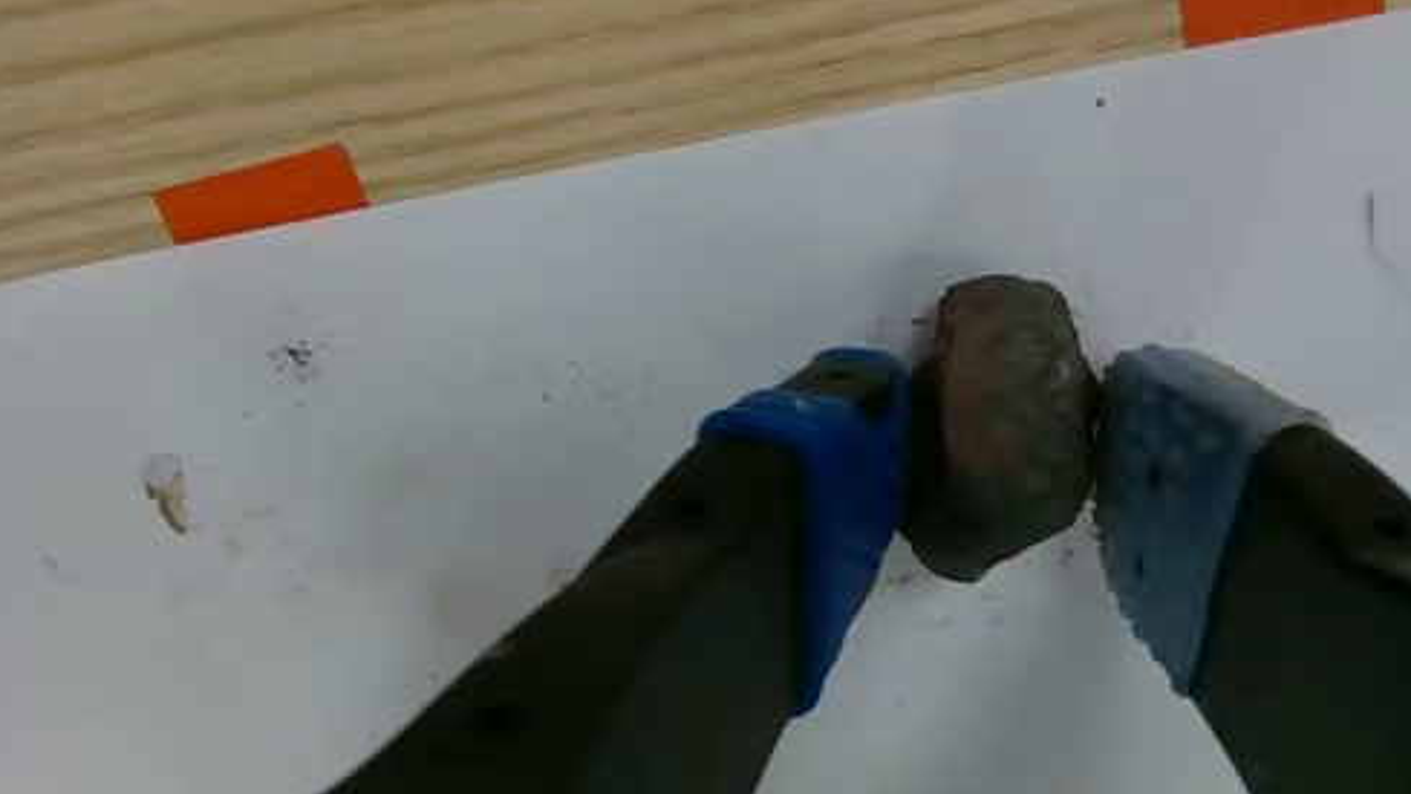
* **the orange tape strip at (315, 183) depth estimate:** 10.9 centimetres
